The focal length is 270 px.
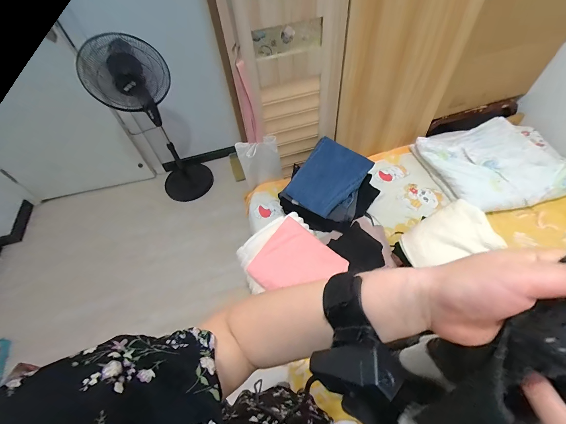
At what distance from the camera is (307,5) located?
750 mm

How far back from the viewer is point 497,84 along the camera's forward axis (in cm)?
123.4

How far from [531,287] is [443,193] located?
3.674ft

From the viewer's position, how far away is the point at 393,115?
1.15 metres

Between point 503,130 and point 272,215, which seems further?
point 503,130

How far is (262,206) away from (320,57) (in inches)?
23.60

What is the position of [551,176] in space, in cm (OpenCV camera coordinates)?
(105.5, -13.8, 105.2)

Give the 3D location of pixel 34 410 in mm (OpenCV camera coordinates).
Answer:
(-134, 107, 144)

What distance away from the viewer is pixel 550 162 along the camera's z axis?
3.562ft

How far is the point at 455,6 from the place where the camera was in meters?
0.86

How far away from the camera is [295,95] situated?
95.2 cm

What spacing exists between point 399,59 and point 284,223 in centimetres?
70.3

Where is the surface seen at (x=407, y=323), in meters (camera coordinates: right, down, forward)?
(0.096, 0.085, 0.206)

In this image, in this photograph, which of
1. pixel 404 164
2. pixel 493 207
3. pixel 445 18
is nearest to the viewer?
pixel 445 18

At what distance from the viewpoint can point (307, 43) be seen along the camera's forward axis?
82.5 centimetres

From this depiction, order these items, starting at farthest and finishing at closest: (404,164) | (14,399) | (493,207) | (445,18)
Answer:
1. (404,164)
2. (493,207)
3. (445,18)
4. (14,399)

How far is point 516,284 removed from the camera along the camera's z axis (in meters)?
0.16

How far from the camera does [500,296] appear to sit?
0.16m

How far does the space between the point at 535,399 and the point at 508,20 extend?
1.42 metres

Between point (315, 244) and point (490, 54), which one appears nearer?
point (315, 244)

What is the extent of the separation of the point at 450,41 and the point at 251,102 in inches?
29.31

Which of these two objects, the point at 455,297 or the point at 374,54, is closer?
the point at 455,297

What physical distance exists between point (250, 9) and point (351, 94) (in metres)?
0.46
